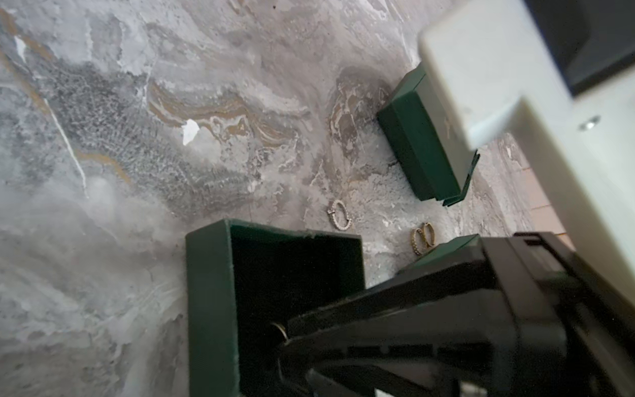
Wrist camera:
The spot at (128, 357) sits 10.8 centimeters from the camera.
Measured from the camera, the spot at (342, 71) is 25.7 centimeters away.
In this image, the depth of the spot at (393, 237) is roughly 25.9 centimeters.
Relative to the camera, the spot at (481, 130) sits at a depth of 8.2 centimeters.
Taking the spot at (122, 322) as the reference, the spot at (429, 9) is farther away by 31.1 centimeters.
